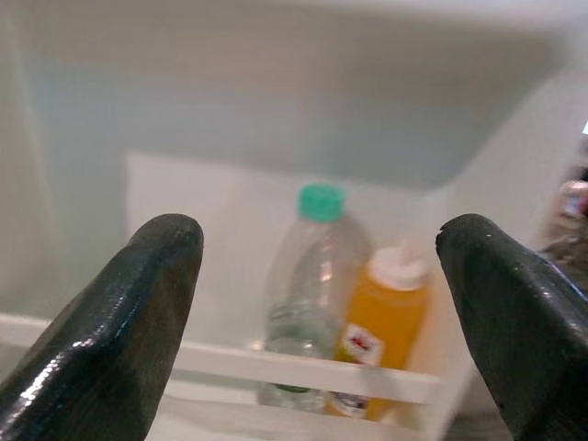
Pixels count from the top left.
In the real scene, pixel (x=480, y=263) and pixel (x=549, y=265) are separated by 13 millimeters, point to point.
Going straight from pixel (x=403, y=291) to pixel (x=537, y=401) covers 182 millimeters.
The camera is separated from pixel (x=549, y=265) by 72 millimeters.
The direct distance between pixel (x=367, y=286) and pixel (x=310, y=274) works out to 40 millimeters.
In this photo, of pixel (x=310, y=274) and pixel (x=480, y=263), the one closer to the camera is pixel (x=480, y=263).
Weighing pixel (x=339, y=242) against pixel (x=537, y=401) for camera distance, the nearer is pixel (x=537, y=401).
Pixel (x=403, y=291) is at a depth of 242 millimeters.
